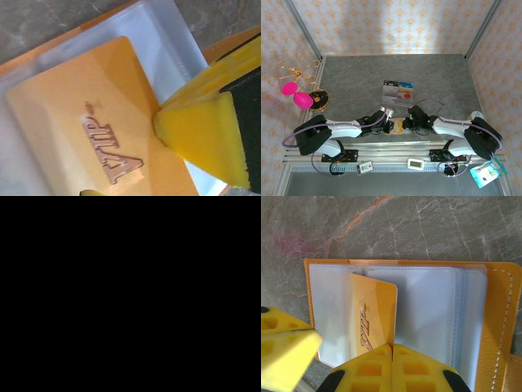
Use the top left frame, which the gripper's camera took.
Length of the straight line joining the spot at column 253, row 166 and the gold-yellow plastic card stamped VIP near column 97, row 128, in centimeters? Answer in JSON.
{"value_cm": 5.4}
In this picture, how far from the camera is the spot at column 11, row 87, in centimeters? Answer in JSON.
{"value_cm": 10.8}
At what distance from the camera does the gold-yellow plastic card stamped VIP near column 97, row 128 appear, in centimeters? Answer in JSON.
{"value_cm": 12.0}
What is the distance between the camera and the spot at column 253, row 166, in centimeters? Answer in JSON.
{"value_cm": 10.7}
